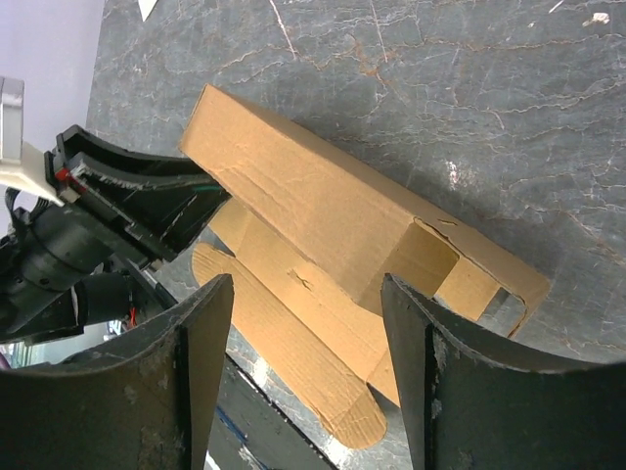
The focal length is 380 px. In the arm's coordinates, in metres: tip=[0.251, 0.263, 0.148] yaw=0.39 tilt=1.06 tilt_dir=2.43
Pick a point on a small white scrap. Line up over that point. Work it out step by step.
Small white scrap: pixel (603, 19)
Where the gripper would land: (355, 274)
Error right in the image ≈ 0.092 m
Error up in the image ≈ 0.129 m
Image right, in the arm's axes = (cos(yaw), sin(yaw)) = (cos(0.39), sin(0.39)) = (0.925, 0.380)
Image up, in the arm's axes = (-sin(yaw), cos(yaw)) = (-0.380, 0.925)
Move = error right * image right + error up * image up = 0.092 * (0.925, 0.380) + 0.129 * (-0.380, 0.925) = (0.036, 0.154) m
New position = tip + move = (0.251, 0.263) + (0.036, 0.154) = (0.287, 0.417) m
Distance to move = sqrt(0.036^2 + 0.154^2) = 0.158 m
Lined up already (within 0.02 m)? 0.158 >= 0.02, so no
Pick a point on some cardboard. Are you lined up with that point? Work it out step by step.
Cardboard: pixel (350, 220)
Where the gripper would land: (355, 274)
Error right in the image ≈ -0.005 m
Error up in the image ≈ 0.026 m
Image right, in the arm's axes = (cos(yaw), sin(yaw)) = (cos(0.39), sin(0.39)) = (0.925, 0.380)
Image up, in the arm's axes = (-sin(yaw), cos(yaw)) = (-0.380, 0.925)
Move = error right * image right + error up * image up = -0.005 * (0.925, 0.380) + 0.026 * (-0.380, 0.925) = (-0.015, 0.022) m
New position = tip + move = (0.251, 0.263) + (-0.015, 0.022) = (0.236, 0.285) m
Distance to move = sqrt((-0.015)^2 + 0.022^2) = 0.027 m
Lined up (within 0.02 m)? 0.027 >= 0.02, so no
